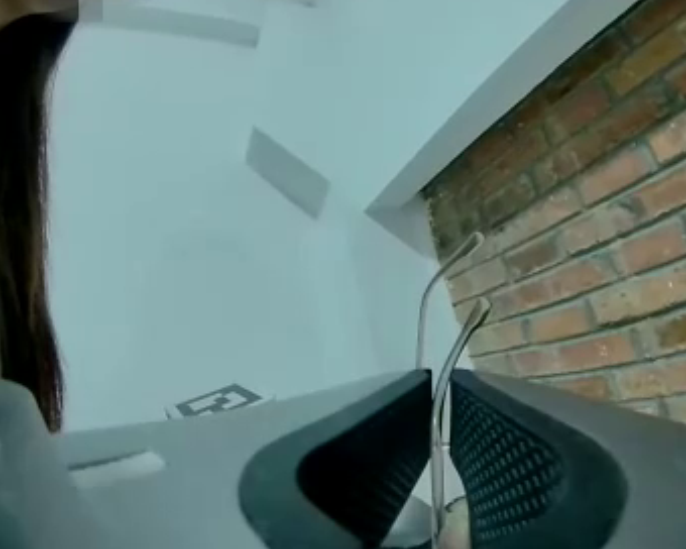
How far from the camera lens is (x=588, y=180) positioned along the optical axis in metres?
0.325

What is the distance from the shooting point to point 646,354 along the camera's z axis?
273 millimetres

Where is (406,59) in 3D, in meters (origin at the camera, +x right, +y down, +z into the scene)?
(0.091, -0.382, 0.456)

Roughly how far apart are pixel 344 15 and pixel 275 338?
0.837m

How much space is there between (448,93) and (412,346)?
488 millimetres

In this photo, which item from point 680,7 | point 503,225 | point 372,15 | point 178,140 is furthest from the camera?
point 178,140

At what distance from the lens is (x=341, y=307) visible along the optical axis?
63.4 centimetres

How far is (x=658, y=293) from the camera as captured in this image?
0.828 ft

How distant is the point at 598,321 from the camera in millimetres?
339

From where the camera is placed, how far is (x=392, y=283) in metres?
0.658

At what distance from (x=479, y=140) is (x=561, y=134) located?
18.6cm

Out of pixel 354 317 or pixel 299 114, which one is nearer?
pixel 354 317

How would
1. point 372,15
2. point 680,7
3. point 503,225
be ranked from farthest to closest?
point 372,15
point 503,225
point 680,7

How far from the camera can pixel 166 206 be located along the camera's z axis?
62.8 cm

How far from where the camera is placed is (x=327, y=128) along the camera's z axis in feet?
2.428

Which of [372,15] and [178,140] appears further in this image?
[178,140]

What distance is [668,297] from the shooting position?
0.787 ft

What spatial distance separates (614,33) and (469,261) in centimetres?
49.6

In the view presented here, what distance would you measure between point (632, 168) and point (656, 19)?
0.230 meters

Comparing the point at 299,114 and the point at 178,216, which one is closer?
the point at 178,216

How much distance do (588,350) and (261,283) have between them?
59.1 centimetres

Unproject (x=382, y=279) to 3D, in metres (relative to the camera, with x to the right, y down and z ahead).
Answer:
(0.083, 0.012, 0.659)

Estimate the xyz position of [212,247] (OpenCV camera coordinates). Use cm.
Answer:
(-26.2, -4.9, 62.9)
